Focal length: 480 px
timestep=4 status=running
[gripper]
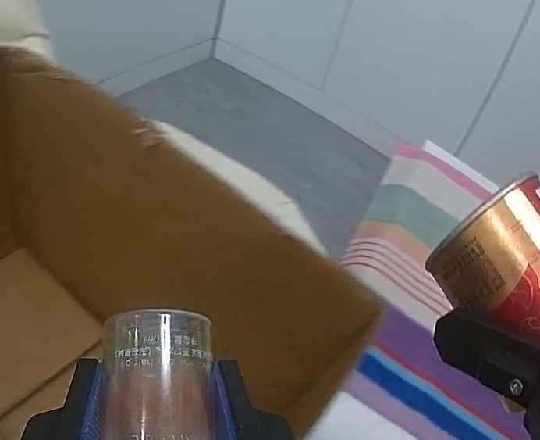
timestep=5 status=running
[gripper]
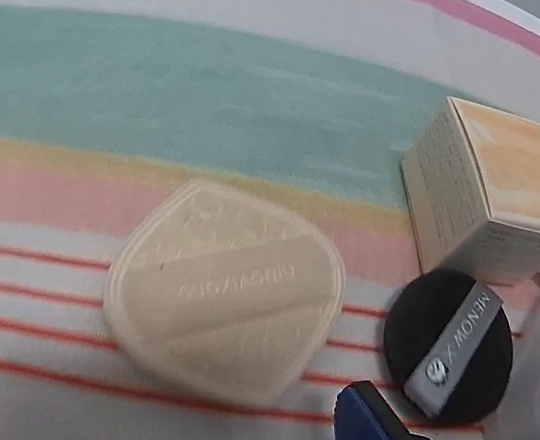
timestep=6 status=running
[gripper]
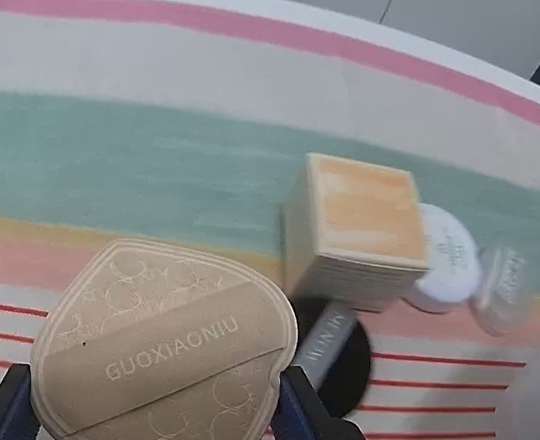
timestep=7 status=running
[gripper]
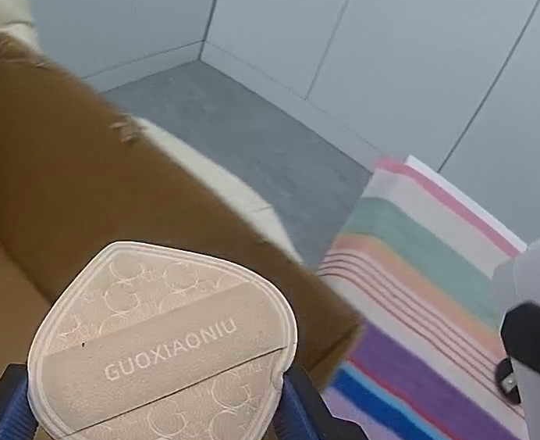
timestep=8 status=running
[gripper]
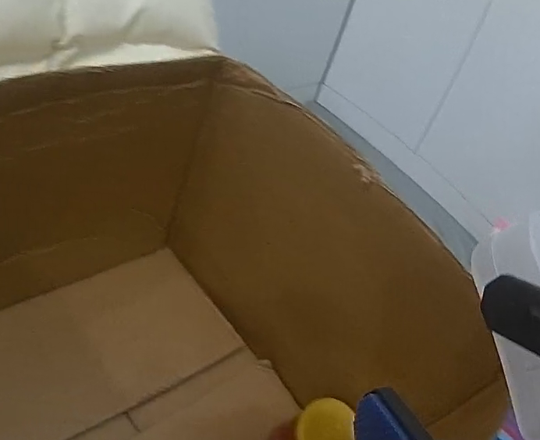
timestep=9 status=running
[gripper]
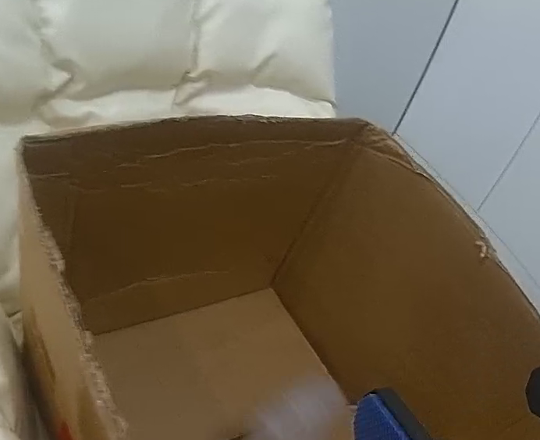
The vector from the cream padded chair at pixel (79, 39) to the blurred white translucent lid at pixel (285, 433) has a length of thirty-nine centimetres.
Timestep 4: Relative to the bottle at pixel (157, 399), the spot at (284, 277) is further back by fourteen centimetres.
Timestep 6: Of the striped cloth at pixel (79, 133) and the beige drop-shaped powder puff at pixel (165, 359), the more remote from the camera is the striped cloth.
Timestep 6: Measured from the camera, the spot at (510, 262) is twenty-four centimetres away.
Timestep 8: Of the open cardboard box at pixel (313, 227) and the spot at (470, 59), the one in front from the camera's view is the open cardboard box at pixel (313, 227).
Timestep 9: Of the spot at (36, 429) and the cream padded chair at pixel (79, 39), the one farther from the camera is the cream padded chair at pixel (79, 39).
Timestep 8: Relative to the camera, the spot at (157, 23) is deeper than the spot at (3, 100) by twenty-two centimetres.
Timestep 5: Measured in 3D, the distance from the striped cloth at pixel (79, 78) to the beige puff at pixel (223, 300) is eleven centimetres.
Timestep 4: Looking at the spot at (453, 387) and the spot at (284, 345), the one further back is the spot at (453, 387).
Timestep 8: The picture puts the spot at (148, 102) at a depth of thirty-three centimetres.
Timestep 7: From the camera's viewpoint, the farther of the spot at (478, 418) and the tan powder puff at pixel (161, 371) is the spot at (478, 418).
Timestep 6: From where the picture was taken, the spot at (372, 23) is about thirty-eight centimetres away.
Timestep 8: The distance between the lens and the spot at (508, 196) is one hundred thirty-six centimetres.
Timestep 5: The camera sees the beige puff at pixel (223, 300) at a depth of thirteen centimetres.
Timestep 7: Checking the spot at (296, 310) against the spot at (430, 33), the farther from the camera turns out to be the spot at (430, 33).
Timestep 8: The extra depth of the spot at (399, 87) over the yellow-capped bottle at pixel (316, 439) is one hundred nineteen centimetres.
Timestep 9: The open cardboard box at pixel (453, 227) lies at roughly thirty-four centimetres from the camera.
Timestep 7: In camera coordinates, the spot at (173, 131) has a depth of one hundred thirty-one centimetres.
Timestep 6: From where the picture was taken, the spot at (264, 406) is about eleven centimetres away.
